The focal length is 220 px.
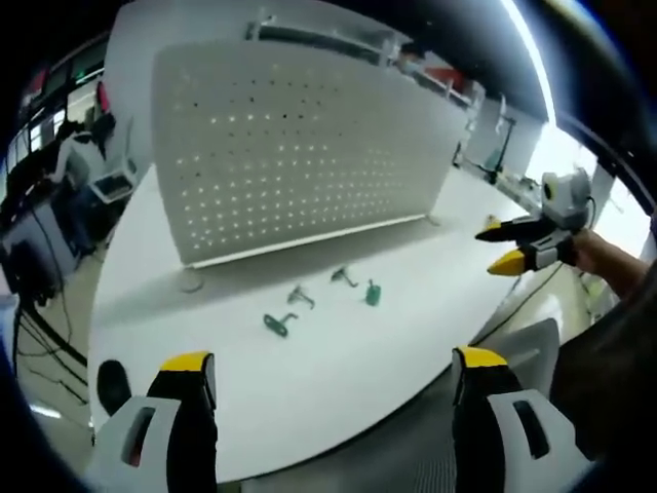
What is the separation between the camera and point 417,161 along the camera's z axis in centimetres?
48.1

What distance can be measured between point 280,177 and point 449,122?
1.514ft

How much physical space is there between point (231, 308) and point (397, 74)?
0.505 m

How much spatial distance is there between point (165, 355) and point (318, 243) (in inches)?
14.44

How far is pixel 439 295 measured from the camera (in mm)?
410

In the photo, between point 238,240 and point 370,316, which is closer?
point 370,316

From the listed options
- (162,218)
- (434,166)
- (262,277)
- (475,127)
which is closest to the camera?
(262,277)

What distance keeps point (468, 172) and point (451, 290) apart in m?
1.776

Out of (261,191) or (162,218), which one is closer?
(261,191)

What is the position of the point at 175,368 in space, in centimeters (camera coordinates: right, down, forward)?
(-7.6, 5.7, 7.4)

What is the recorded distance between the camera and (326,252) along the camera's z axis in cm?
45.4

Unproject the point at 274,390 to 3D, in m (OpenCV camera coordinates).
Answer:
(-0.073, 0.178, 0.231)

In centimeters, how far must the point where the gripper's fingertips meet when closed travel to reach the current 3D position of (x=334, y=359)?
18.8

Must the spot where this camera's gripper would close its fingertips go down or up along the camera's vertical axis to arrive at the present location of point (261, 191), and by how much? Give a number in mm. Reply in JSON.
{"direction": "up", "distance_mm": 148}

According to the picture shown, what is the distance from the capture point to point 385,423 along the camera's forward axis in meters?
0.214

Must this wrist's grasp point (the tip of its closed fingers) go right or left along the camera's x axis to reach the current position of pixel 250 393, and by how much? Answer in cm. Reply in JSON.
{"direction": "left", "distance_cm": 10.0}

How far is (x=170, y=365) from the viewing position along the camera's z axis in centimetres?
7.5

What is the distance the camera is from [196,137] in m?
0.222

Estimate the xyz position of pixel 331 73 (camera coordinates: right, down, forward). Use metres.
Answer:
(-0.001, -0.270, 0.250)

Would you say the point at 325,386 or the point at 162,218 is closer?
the point at 325,386

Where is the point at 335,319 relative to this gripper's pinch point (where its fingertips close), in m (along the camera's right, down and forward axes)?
(0.008, 0.058, 0.209)

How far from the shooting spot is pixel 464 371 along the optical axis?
0.072m

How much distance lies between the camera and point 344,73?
0.258 m

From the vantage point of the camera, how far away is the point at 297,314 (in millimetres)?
329

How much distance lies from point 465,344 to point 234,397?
38.7 cm

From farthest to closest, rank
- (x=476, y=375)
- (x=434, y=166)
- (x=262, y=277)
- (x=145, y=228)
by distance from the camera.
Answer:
(x=434, y=166)
(x=145, y=228)
(x=262, y=277)
(x=476, y=375)

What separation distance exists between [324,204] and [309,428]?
1.255 feet
